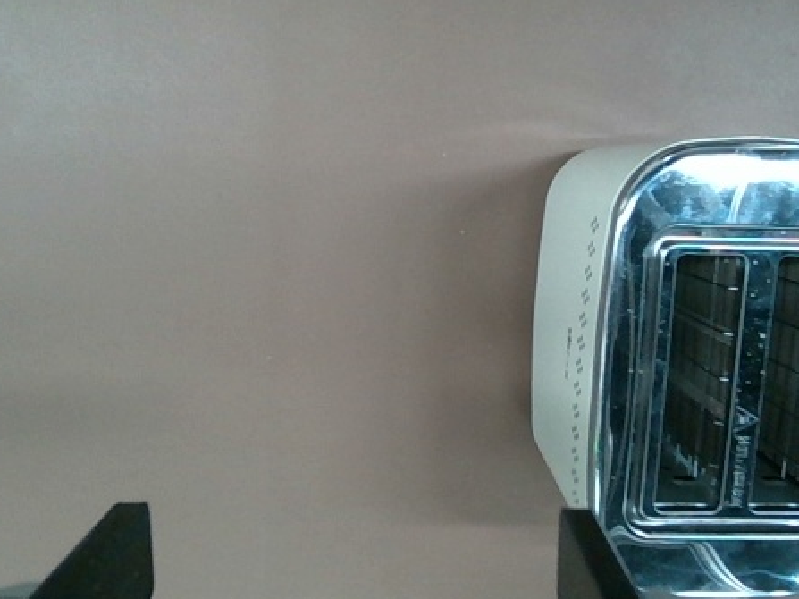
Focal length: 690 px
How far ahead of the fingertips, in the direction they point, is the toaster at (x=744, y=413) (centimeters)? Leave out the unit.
19.2
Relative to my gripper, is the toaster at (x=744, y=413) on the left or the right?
right
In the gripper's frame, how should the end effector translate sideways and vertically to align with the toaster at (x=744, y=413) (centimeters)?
right 18.9 / down 3.8
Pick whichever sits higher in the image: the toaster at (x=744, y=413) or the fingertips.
the toaster at (x=744, y=413)
